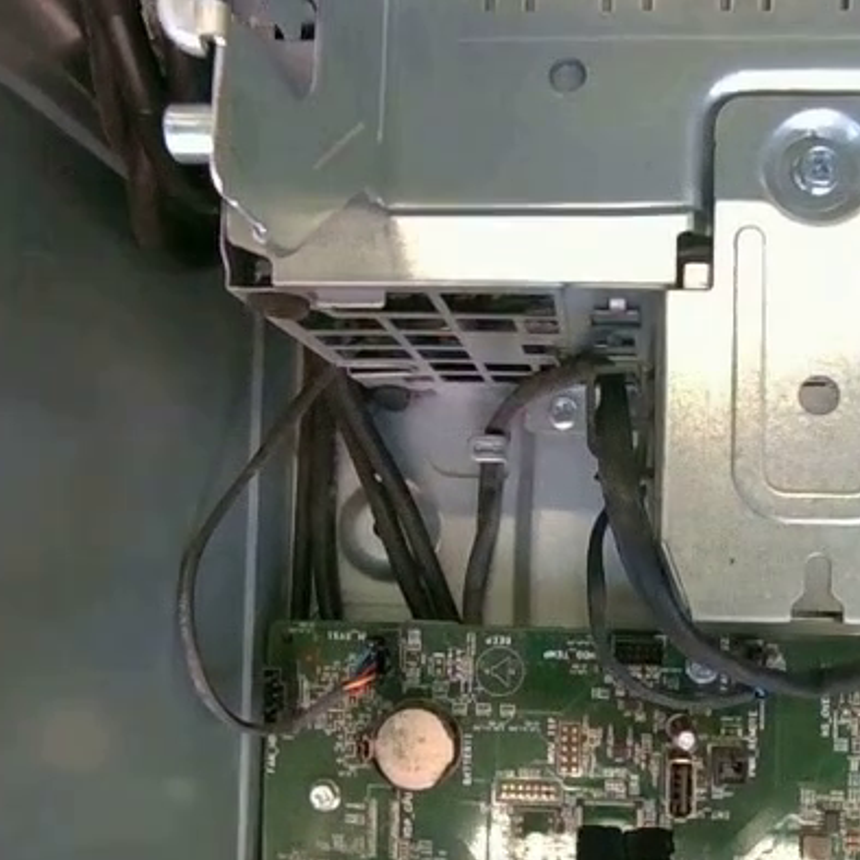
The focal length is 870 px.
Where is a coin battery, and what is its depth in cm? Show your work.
Pixel: (415, 743)
Endpoints: (384, 777), (443, 718)
Size in pixels = √((443 − 384)² + (777 − 718)²) = 83 px
True size ≈ 2.1 cm
Depth = focal length × true size / size in pixels = 870 × 2.1 / 83 = 22.0 cm
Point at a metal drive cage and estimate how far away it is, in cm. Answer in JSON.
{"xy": [806, 359], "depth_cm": 13.6}
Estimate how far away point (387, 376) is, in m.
0.219
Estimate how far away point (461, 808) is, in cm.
21.8
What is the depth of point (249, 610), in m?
0.214
